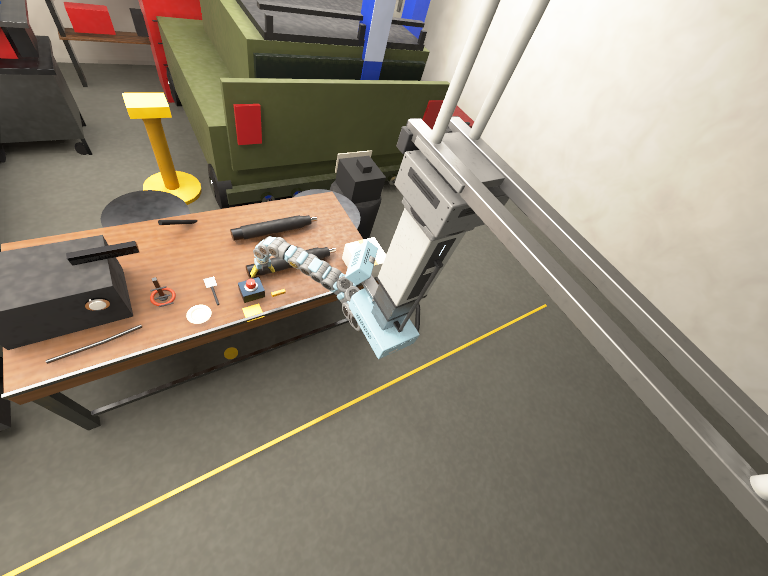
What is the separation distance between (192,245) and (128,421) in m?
1.350

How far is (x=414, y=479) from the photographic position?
263.4 cm

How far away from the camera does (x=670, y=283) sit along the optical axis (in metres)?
3.907

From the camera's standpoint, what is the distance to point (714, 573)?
2.793 m

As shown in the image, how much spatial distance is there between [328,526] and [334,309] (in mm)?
1785

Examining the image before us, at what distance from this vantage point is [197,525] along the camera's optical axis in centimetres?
215.6

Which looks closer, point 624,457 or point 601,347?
point 601,347

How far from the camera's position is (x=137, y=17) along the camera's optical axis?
408.7cm

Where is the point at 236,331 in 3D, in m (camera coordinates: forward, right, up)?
(2.192, -0.976, -0.288)

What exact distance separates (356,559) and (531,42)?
6.007 m

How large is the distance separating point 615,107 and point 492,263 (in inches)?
88.68

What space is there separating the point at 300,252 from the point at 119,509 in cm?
206.1

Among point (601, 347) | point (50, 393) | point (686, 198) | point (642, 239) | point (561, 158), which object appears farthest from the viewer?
point (561, 158)

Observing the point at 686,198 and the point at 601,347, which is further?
the point at 686,198

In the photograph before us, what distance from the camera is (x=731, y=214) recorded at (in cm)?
331.8

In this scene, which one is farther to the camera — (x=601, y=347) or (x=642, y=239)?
(x=642, y=239)

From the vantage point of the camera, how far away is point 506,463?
2.889 meters

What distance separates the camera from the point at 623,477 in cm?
308.6

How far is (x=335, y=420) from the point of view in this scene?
2.741 m

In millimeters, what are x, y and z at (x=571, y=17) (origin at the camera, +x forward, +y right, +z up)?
(3989, 2258, 3258)

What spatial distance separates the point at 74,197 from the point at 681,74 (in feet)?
20.495

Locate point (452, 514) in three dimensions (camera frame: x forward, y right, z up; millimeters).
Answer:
(2559, 529, -1750)

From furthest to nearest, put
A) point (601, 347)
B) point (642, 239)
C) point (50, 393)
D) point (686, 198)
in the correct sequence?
point (642, 239), point (686, 198), point (50, 393), point (601, 347)
